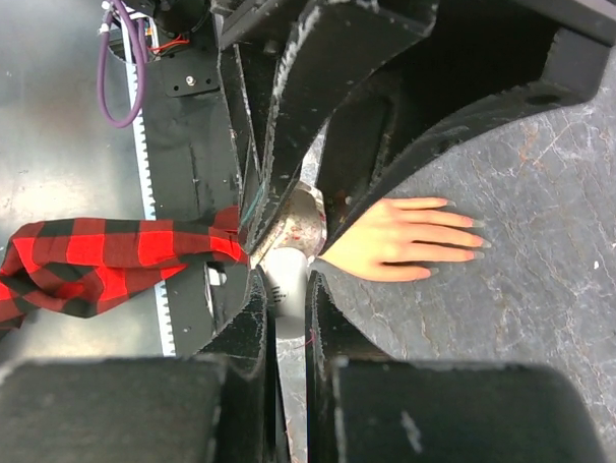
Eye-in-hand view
**Question:** Could you work out the distance between the point at (466, 327) and the point at (457, 78) (millimetres)?
**Answer:** 382

**Question:** Who is nearer to the camera, the point at (259, 277) or the point at (349, 352)?
**Answer:** point at (349, 352)

**Question:** Camera-to-point at (586, 128) range (millimetres)?
**Answer:** 424

**Question:** What distance is the point at (134, 139) from the camera at (millimetres)?
**Answer:** 477

**Question:** The point at (457, 78) and the point at (466, 327): which is further from the camera?
**Answer:** point at (466, 327)

